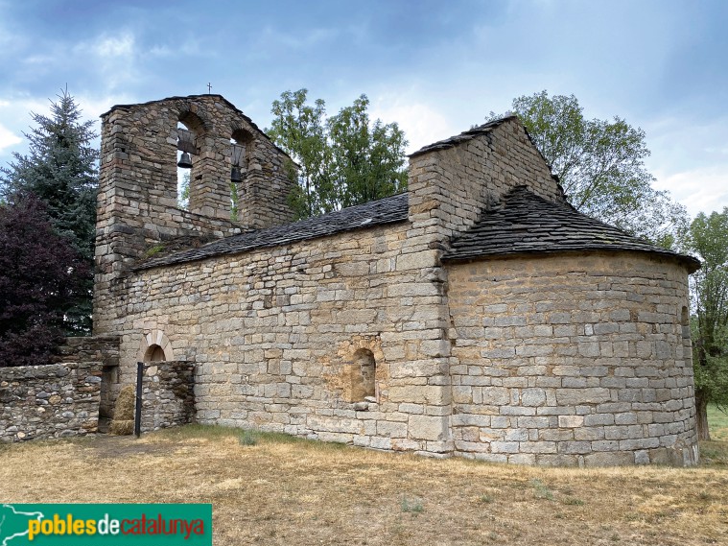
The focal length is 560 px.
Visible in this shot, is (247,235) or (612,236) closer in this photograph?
(612,236)

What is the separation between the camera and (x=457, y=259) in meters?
7.33

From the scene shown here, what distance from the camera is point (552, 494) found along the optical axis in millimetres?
5300

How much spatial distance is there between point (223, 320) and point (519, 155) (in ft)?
19.6

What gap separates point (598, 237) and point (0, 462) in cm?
825

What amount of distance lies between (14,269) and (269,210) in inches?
225

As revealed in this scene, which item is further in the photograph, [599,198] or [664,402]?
[599,198]

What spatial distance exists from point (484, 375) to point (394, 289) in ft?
5.52

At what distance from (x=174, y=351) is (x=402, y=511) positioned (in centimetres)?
722

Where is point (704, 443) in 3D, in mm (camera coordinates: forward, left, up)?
(10909, -6626, -3322)

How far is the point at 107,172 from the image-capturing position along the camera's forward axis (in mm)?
12323

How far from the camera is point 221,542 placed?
411cm

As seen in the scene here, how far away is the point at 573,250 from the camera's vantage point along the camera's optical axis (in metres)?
6.87

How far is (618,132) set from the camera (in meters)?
16.3

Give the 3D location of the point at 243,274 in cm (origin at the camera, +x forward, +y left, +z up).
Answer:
(985, 211, -3)

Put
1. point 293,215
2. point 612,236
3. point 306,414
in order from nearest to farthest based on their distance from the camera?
point 612,236 < point 306,414 < point 293,215

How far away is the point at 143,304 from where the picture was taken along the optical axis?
11.6m

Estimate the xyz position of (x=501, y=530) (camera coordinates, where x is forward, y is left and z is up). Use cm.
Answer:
(437, -107, -200)

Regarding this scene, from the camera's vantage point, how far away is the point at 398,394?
7.54 metres

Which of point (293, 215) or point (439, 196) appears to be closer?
point (439, 196)

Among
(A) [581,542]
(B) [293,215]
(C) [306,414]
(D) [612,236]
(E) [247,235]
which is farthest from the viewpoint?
(B) [293,215]

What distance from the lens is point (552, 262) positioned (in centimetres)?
703

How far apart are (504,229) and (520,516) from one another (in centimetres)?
408
